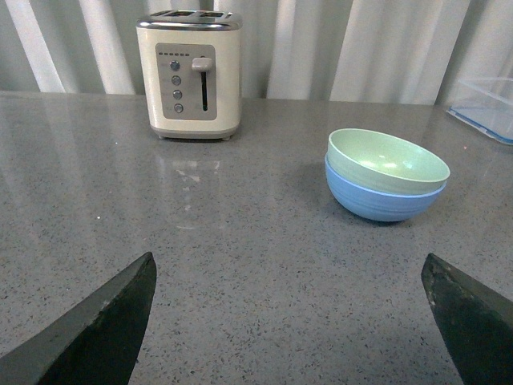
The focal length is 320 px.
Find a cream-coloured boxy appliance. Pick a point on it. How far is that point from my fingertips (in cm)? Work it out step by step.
Where the fingertips would meet: at (284, 264), depth ≈ 10.2 cm
Cream-coloured boxy appliance: at (189, 48), depth ≈ 45.0 cm
Forward = object depth - fingertip depth = 45.0 - 10.2 = 34.8 cm
Right of the fingertips ≈ -10.3 cm
Down from the fingertips ≈ -23.2 cm
Total distance = √(forward² + right² + down²) = √(34.8² + (-10.3)² + (-23.2)²) = 43.1 cm
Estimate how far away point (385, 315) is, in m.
0.26
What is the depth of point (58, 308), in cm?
25.5
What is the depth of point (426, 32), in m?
0.69
